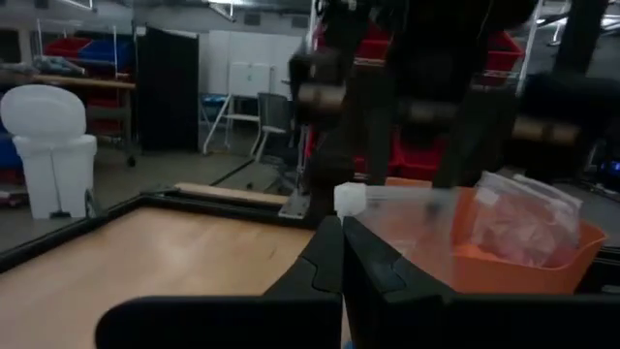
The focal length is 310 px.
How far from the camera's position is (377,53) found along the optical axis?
1.73 metres

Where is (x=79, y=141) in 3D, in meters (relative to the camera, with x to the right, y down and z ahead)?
(-1.584, -0.247, 2.119)

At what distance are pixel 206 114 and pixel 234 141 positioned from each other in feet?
1.82

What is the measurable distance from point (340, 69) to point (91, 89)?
400.3 centimetres

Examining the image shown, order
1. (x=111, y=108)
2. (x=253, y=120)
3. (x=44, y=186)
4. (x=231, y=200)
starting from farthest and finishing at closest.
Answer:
(x=253, y=120)
(x=111, y=108)
(x=44, y=186)
(x=231, y=200)

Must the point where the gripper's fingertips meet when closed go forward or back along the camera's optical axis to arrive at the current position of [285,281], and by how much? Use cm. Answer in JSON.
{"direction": "back", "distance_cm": 4.7}

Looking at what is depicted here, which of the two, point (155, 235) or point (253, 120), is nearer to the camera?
point (155, 235)

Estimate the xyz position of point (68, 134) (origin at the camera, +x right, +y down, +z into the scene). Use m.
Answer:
(-1.603, -0.283, 2.041)

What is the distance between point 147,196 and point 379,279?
0.66 m

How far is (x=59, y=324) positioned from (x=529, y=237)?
1.795 feet

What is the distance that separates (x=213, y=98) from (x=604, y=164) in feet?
18.95

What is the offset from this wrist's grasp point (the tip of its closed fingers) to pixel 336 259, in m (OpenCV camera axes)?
(-0.004, 0.000, -0.037)

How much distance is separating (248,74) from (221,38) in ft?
2.04

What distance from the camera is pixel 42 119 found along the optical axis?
1941 mm

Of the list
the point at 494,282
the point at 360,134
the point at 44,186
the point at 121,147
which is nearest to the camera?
the point at 360,134

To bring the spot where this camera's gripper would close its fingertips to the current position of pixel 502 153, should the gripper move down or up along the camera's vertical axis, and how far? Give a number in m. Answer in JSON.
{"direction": "up", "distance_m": 0.033}

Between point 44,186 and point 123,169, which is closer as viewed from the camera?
point 44,186

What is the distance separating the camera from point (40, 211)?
2.19 metres

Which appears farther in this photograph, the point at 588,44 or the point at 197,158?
the point at 197,158

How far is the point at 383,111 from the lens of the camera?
0.600 feet

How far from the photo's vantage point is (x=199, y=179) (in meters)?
3.34

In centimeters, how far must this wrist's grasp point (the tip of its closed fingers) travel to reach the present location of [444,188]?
7.0

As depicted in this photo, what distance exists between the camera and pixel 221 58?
4465 mm

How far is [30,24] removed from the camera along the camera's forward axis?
4.65 metres

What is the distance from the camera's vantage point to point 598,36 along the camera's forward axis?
0.45 metres

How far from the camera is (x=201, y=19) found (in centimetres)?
484.3

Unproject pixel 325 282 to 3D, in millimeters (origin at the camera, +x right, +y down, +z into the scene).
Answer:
(3, 21, 62)
